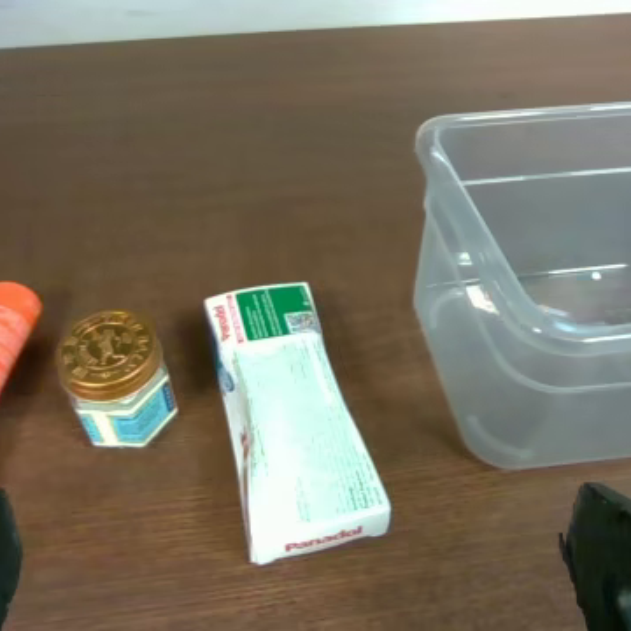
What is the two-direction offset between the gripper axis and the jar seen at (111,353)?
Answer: Left: 7.3 cm, down: 3.9 cm
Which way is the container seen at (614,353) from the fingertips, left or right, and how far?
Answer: Right: 9.7 cm
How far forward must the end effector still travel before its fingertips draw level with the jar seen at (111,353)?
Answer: Approx. 12.3 cm
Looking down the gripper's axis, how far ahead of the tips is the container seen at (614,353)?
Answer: Approx. 8.0 cm
